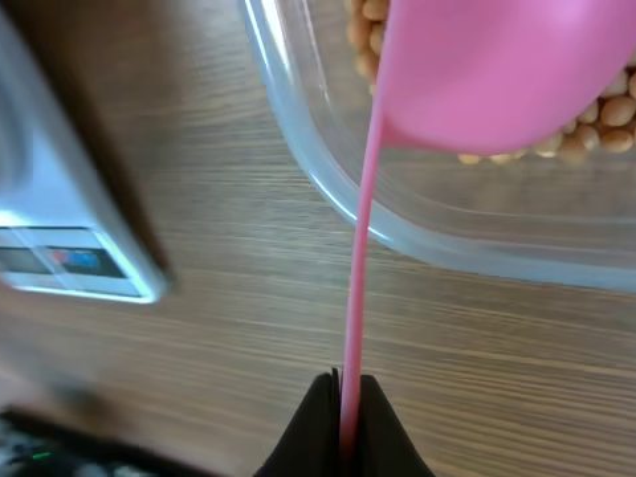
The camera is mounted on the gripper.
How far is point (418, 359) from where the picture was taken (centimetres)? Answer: approx. 21.8 cm
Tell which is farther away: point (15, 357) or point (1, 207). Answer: point (15, 357)
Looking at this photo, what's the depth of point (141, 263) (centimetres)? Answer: approx. 25.4 cm
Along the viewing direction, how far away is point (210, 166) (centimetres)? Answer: approx. 20.5 cm
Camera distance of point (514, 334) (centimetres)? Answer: approx. 18.3 cm
